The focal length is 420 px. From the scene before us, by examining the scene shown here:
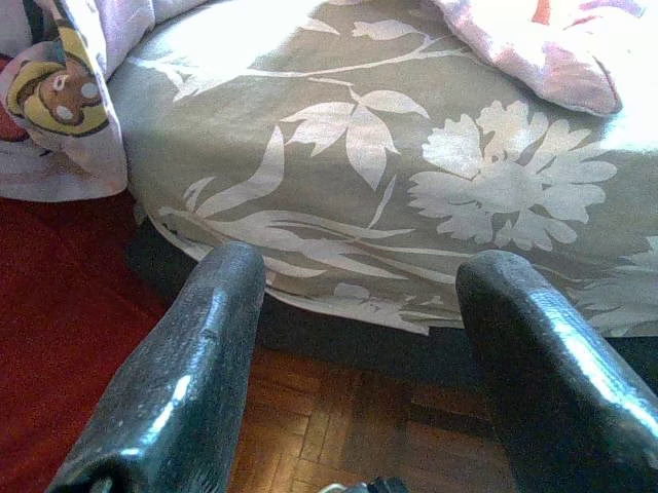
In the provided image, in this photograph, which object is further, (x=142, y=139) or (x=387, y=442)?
(x=387, y=442)

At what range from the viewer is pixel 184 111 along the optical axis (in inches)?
11.06

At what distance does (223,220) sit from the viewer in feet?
1.079

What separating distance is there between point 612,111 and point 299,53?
18.6cm

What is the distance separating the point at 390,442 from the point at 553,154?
0.446m

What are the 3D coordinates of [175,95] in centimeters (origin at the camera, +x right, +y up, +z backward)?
(-10.6, 10.4, -28.2)

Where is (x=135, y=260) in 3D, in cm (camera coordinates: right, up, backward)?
(-21.1, -1.5, -44.6)

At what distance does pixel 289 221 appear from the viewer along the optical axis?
0.312 metres

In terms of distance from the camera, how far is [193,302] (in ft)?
0.228

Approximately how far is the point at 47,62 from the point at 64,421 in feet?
1.275

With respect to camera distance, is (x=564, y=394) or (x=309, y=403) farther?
(x=309, y=403)

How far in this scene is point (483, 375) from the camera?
9.0 cm

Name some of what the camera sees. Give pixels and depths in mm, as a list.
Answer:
- wooden floor [339, 432]: 559 mm

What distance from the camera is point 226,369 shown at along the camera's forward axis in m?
0.066

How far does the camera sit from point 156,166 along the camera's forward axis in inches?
12.15

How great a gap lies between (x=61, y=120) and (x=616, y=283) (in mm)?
365

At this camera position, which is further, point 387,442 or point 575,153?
point 387,442

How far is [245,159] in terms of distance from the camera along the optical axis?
0.918 ft
